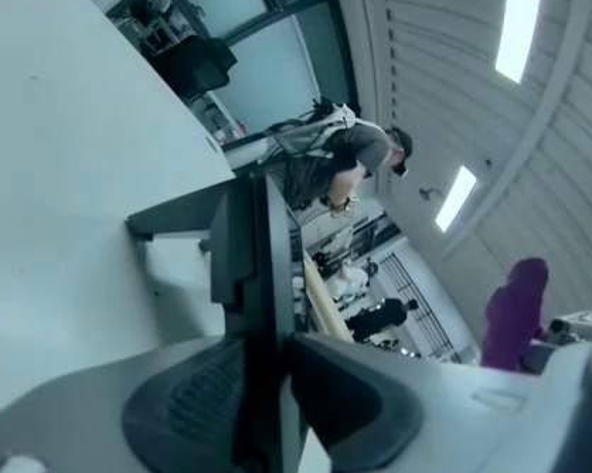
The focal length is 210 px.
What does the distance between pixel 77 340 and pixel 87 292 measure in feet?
0.083

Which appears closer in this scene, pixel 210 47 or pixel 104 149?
pixel 104 149

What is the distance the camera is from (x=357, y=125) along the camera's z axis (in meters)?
0.923

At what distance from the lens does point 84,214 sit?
8.8 cm

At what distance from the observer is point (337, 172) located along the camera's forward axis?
35.74 inches

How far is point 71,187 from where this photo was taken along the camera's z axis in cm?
8.4

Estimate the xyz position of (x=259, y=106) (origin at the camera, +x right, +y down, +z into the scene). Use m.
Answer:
(-0.398, -1.571, 2.308)

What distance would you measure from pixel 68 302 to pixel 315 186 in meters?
0.951

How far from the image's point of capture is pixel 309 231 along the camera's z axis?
3607mm

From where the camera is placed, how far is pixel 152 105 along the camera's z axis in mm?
268

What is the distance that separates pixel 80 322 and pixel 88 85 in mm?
231

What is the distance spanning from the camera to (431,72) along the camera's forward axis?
5.687 feet

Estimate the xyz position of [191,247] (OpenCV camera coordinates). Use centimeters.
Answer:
(-10.4, 1.1, 19.8)

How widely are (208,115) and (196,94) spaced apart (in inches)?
29.52

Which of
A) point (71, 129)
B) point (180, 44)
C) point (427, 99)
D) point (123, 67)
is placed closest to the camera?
point (71, 129)

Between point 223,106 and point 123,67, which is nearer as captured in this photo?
point 123,67

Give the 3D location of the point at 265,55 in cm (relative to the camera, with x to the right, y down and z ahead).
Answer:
(-26.2, -195.2, 186.7)

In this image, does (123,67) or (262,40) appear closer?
(123,67)

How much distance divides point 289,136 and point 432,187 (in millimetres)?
2896

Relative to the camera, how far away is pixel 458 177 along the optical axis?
191.0 cm

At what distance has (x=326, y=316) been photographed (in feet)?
3.823

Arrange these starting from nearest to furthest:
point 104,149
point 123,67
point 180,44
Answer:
1. point 104,149
2. point 123,67
3. point 180,44

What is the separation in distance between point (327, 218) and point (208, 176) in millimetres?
3257
